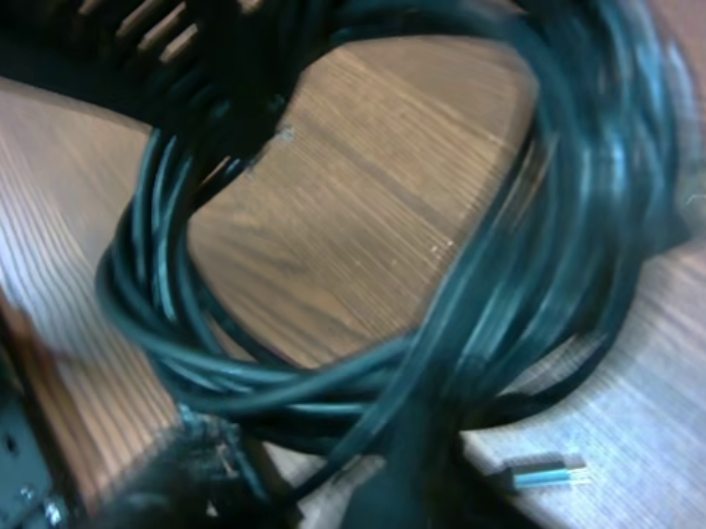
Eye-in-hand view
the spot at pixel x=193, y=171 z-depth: 11.5 cm
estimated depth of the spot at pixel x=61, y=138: 45.7 cm
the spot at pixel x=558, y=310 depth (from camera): 10.0 cm
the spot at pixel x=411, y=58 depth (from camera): 39.7 cm
